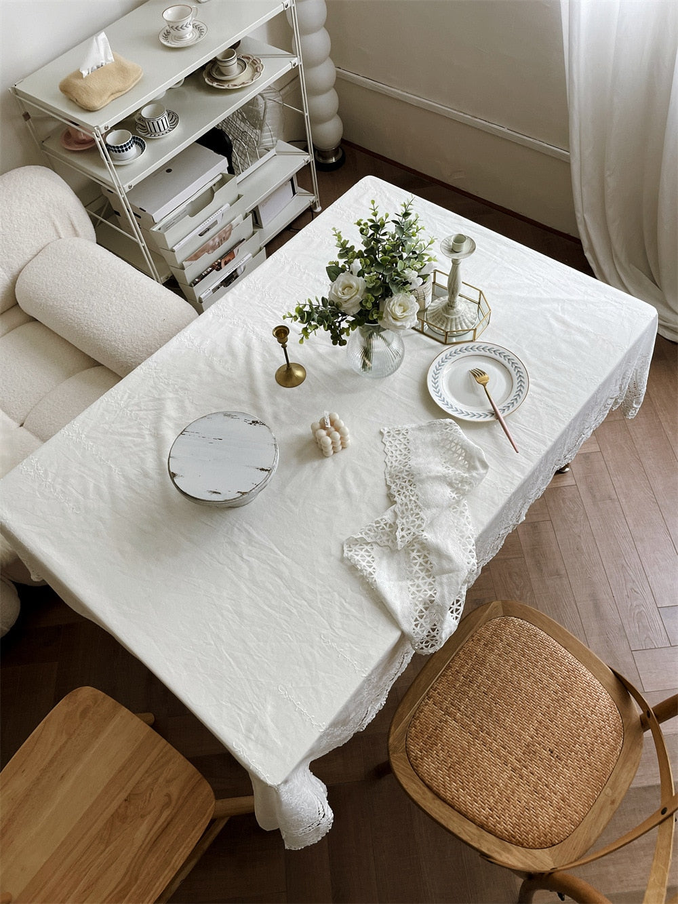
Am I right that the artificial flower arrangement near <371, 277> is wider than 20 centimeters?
Yes

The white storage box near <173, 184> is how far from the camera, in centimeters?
296.5 centimeters

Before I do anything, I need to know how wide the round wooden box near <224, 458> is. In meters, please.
0.222 meters

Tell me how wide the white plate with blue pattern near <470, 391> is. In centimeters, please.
21.7 centimeters

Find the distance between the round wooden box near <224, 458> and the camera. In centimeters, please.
203.6 centimeters

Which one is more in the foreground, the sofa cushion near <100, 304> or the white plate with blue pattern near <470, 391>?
The white plate with blue pattern

